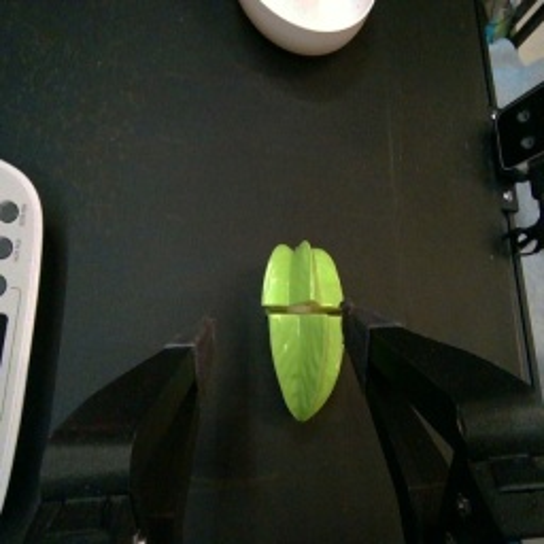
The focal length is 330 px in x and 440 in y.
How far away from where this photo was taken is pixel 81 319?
0.628 feet

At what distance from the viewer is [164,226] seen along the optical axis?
21.3 cm

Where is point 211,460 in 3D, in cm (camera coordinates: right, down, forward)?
(-3.6, 8.2, 19.5)

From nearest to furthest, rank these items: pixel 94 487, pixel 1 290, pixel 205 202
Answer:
pixel 94 487 < pixel 1 290 < pixel 205 202

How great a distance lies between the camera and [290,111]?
250 mm

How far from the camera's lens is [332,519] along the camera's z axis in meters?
0.205

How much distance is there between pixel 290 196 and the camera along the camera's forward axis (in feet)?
0.779

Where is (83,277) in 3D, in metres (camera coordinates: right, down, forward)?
(-0.112, 0.001, 0.196)

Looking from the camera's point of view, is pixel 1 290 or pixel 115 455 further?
pixel 1 290

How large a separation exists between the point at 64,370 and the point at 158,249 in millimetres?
73

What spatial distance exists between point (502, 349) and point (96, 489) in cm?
28.5

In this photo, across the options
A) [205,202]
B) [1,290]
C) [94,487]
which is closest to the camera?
[94,487]

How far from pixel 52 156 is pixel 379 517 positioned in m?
0.268

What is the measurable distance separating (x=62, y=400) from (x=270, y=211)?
5.96 inches

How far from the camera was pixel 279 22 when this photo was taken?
232 mm

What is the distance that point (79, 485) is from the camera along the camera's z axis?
68mm

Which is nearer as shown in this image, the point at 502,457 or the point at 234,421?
the point at 502,457

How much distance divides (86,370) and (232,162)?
134mm

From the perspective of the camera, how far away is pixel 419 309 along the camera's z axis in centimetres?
24.5

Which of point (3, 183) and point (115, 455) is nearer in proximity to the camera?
point (115, 455)

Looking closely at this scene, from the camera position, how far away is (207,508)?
19.0 cm

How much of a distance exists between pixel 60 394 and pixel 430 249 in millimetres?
258

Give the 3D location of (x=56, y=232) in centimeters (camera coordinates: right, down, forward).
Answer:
(-12.9, -1.9, 19.7)
